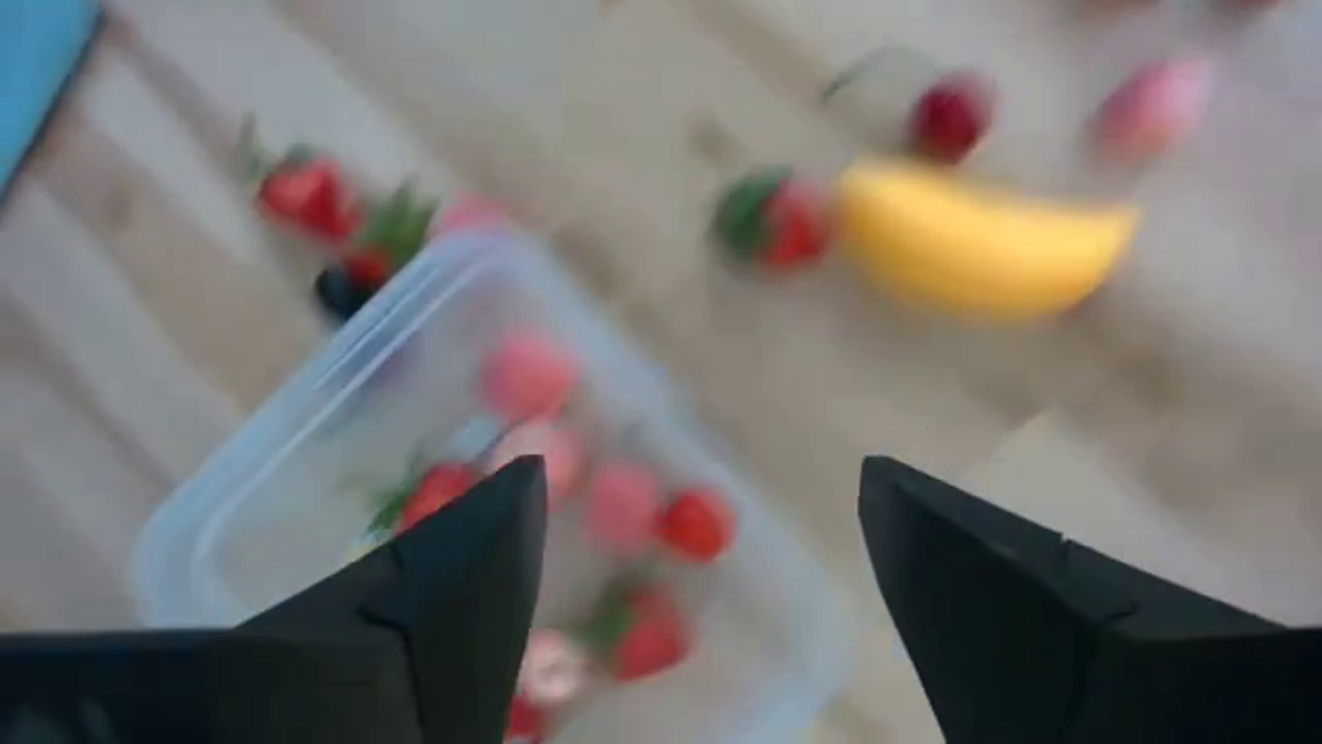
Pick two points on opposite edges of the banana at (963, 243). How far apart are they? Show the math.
True span: about 8.7 cm
Edges: (838, 219), (1110, 272)
Span in pixels = sqrt((1110 - 838)^2 + (272 - 219)^2) = 277 px
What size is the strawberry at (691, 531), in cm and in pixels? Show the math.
True span: about 2.5 cm
Edges: (673, 550), (724, 499)
Span in pixels = sqrt((724 - 673)^2 + (550 - 499)^2) = 72 px
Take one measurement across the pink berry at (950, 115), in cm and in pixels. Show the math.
True span: about 2.3 cm
Edges: (920, 100), (983, 131)
Span in pixels = sqrt((983 - 920)^2 + (131 - 100)^2) = 70 px
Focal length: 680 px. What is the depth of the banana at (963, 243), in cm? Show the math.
Distance from the camera = focal length * true span / span in pixels = 680 * 8.7 / 277 = 21.4 cm
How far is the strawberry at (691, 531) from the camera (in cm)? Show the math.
Distance from the camera = focal length * true span / span in pixels = 680 * 2.5 / 72 = 23.6 cm
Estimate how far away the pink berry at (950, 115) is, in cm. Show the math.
Distance from the camera = focal length * true span / span in pixels = 680 * 2.3 / 70 = 22.3 cm
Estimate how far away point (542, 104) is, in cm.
27.1
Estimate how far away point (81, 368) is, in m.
0.299
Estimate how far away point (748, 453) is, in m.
0.249
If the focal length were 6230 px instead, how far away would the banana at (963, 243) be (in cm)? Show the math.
Distance from the camera = focal length * true span / span in pixels = 6230 * 8.7 / 277 = 195.7 cm
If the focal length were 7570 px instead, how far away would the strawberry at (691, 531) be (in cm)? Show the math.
Distance from the camera = focal length * true span / span in pixels = 7570 * 2.5 / 72 = 262.8 cm
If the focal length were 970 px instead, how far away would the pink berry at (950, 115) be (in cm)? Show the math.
Distance from the camera = focal length * true span / span in pixels = 970 * 2.3 / 70 = 31.9 cm
